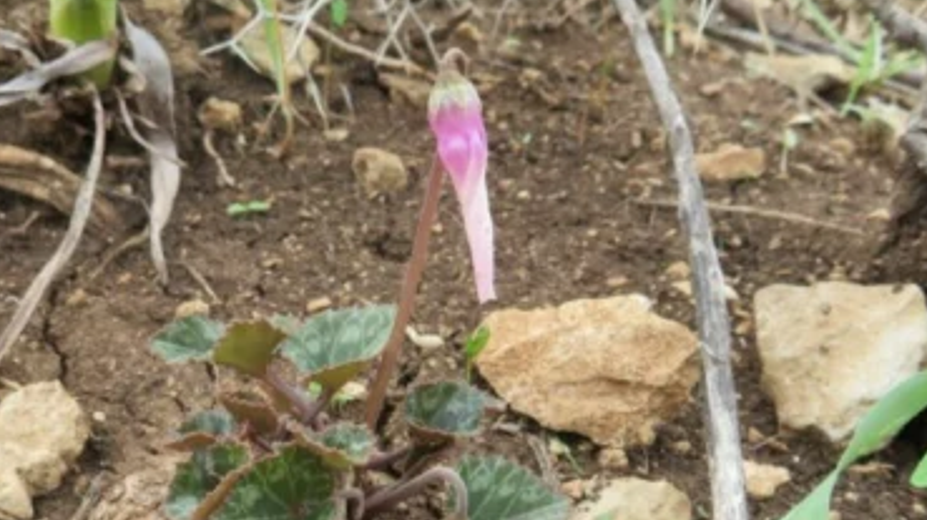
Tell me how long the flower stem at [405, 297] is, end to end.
Around 5.0 cm, longest side.
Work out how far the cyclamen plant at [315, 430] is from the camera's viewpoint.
Roughly 32.9 cm from the viewpoint.
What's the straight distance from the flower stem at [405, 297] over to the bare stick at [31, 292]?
Roughly 11.5 cm in a straight line.
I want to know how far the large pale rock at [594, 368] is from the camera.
It's about 38.6 cm away.
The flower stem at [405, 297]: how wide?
0.3 cm wide.
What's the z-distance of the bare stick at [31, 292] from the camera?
40.1 cm.
